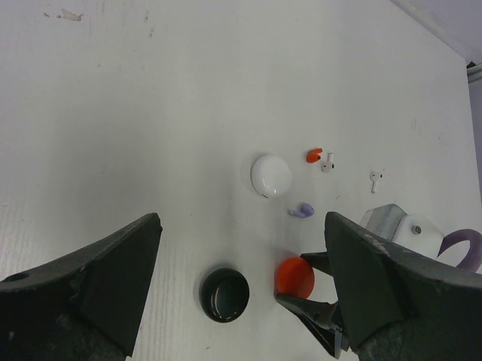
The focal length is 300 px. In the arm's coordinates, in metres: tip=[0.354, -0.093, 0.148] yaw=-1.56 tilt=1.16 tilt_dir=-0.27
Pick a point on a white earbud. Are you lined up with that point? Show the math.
White earbud: pixel (375, 177)
Where the gripper would land, going straight down: (159, 227)
Error right in the picture ≈ 0.327 m
Error up in the picture ≈ 0.080 m
Picture right, in the arm's axes = (cos(yaw), sin(yaw)) = (cos(-1.56), sin(-1.56)) = (0.011, -1.000)
Picture up, in the arm's axes = (-sin(yaw), cos(yaw)) = (1.000, 0.011)
Move = error right · picture right + error up · picture up = 0.327 · (0.011, -1.000) + 0.080 · (1.000, 0.011) = (0.084, -0.326) m
Target = tip + move = (0.354, -0.093) + (0.084, -0.326) = (0.438, -0.419) m
Length of the move = √(0.084² + (-0.326)²) = 0.337 m
Lined up (within 0.02 m)? 0.337 ≥ 0.02, so no
